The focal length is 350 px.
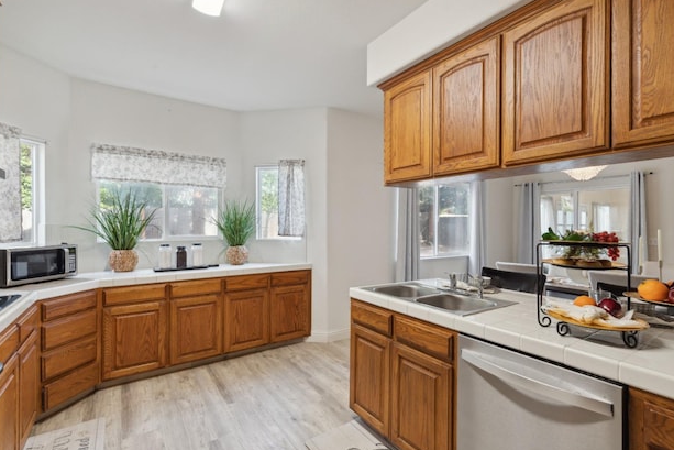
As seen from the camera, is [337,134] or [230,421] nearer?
[230,421]

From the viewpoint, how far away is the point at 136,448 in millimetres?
2121

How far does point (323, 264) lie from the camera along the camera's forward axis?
4012mm

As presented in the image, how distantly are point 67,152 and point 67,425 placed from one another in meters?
2.31

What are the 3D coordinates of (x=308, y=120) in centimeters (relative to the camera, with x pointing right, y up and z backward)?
(-33, 123, -407)

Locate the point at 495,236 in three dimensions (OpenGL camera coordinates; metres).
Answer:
(2.75, -0.19, -5.96)

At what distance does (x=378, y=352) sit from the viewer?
2.15 meters

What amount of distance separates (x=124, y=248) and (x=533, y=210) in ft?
19.6

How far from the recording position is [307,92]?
3.60 meters

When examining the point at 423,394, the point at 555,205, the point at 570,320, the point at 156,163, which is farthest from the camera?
the point at 555,205

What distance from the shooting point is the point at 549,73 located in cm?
155

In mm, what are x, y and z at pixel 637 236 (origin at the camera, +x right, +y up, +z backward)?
(4021, -145, -4579)

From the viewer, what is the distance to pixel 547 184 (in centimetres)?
577

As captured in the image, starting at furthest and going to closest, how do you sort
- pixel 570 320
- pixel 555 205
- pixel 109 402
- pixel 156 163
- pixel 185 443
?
pixel 555 205
pixel 156 163
pixel 109 402
pixel 185 443
pixel 570 320

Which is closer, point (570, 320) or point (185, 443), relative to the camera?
point (570, 320)

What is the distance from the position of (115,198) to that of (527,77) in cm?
368

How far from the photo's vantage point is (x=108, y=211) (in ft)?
11.2

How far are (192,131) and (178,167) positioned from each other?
464mm

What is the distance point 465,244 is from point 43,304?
523 centimetres

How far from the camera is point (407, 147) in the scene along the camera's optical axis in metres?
2.35

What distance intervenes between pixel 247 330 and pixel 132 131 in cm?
236

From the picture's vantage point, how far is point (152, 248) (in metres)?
3.67

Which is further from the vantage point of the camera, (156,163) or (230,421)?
(156,163)
